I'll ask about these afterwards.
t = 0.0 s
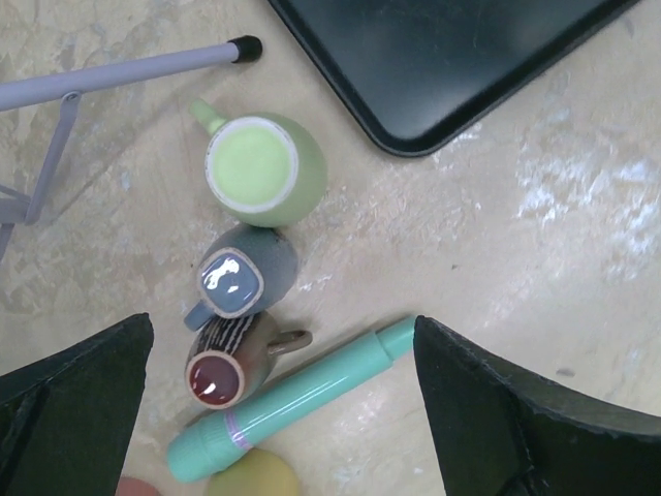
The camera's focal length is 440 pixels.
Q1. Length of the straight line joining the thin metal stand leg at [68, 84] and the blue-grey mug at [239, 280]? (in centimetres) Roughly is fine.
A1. 15

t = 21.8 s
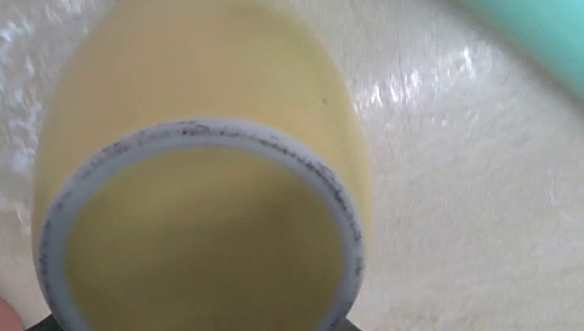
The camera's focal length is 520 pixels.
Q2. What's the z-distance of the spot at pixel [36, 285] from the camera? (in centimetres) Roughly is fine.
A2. 20

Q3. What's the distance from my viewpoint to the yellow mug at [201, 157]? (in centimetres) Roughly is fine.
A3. 8

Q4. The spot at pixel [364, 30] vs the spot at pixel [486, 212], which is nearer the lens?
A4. spot at pixel [364, 30]

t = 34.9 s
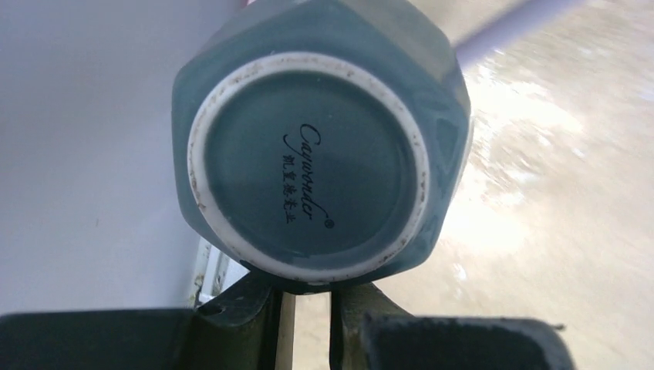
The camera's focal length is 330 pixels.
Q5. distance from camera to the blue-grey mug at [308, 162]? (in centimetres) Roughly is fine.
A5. 7

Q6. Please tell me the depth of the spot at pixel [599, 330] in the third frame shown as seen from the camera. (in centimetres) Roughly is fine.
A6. 29

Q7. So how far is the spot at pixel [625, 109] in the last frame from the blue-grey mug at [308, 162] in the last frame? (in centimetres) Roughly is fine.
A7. 25

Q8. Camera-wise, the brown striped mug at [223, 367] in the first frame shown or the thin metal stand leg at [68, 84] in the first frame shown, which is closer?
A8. thin metal stand leg

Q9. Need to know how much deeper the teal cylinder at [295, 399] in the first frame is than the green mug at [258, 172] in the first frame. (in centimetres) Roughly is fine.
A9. 8

